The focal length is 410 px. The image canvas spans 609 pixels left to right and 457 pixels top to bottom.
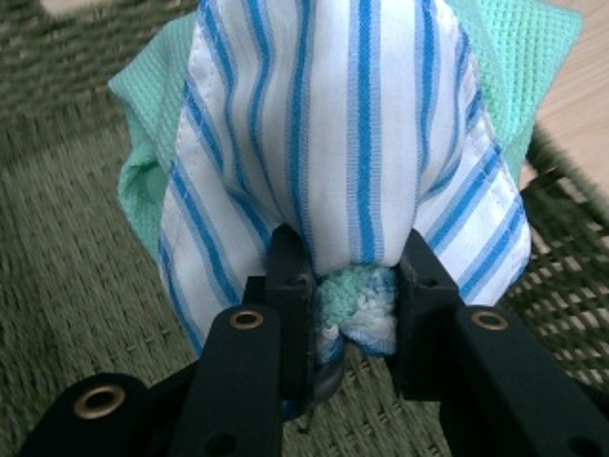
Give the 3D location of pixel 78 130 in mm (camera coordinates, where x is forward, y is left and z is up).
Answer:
(301, 165, 72)

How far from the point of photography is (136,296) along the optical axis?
256mm

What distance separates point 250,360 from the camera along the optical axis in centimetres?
6.2

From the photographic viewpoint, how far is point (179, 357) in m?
0.244

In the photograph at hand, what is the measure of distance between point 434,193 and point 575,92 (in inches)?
12.33

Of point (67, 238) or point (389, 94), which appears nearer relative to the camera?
point (389, 94)

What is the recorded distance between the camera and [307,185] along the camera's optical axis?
84mm

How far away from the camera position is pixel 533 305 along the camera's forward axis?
0.761ft

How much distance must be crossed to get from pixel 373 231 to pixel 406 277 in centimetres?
1.1

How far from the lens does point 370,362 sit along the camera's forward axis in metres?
0.245

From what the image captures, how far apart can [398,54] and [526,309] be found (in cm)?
21.0

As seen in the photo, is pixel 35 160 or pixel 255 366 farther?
pixel 35 160

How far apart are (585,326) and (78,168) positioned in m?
0.322

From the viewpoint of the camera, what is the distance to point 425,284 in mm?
79

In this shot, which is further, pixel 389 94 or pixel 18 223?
pixel 18 223

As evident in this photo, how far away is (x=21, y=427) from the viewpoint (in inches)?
7.43

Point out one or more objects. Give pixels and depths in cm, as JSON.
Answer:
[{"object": "mint-green waffle-weave cloth", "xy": [531, 58], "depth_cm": 12.3}]

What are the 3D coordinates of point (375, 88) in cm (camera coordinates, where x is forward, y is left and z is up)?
(8.1, -1.4, 2.8)
